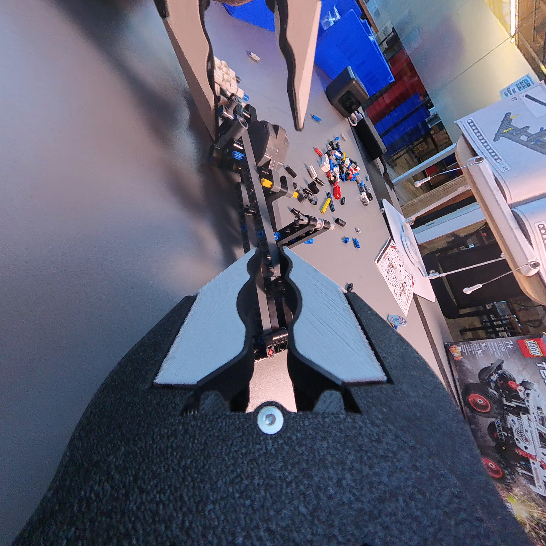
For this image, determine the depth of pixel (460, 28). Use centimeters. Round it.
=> I'd say 328 cm.
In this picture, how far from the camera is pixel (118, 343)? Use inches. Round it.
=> 4 in or so.
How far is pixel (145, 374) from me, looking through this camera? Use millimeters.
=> Estimated at 65 mm.
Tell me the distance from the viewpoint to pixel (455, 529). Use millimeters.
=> 38 mm, roughly.
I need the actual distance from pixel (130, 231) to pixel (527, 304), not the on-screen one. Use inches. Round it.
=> approx 163 in
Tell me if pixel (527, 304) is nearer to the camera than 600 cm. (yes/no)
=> Yes
